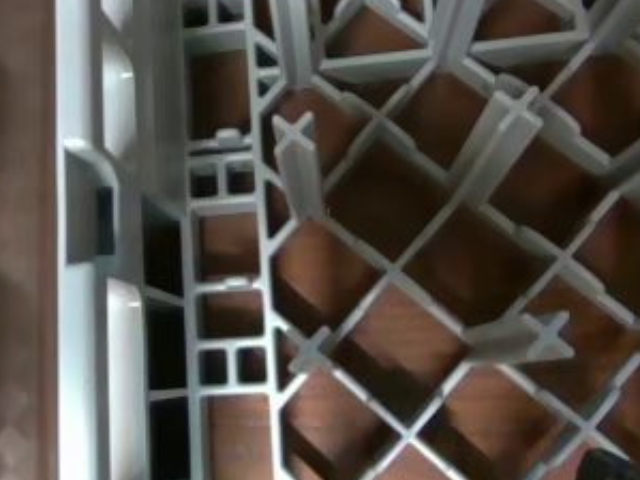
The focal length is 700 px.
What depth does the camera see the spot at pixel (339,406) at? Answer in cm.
About 25 centimetres.
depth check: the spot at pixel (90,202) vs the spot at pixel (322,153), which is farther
The spot at pixel (322,153).
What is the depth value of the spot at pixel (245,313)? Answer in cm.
About 25 centimetres.
